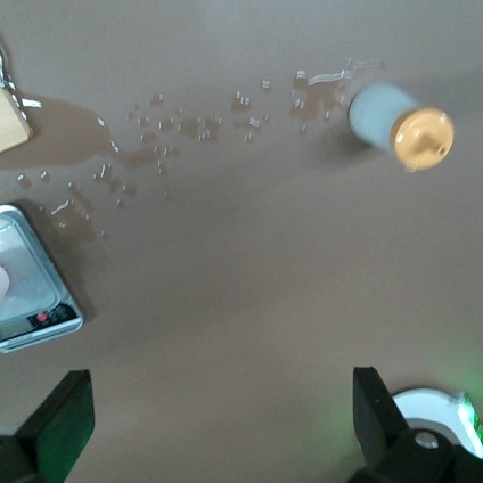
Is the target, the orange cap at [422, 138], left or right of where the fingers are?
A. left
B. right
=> B. right
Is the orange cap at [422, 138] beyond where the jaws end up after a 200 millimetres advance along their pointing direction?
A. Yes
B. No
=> A. Yes
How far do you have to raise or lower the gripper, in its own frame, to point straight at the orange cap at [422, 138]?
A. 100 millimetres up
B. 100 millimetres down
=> A. 100 millimetres up
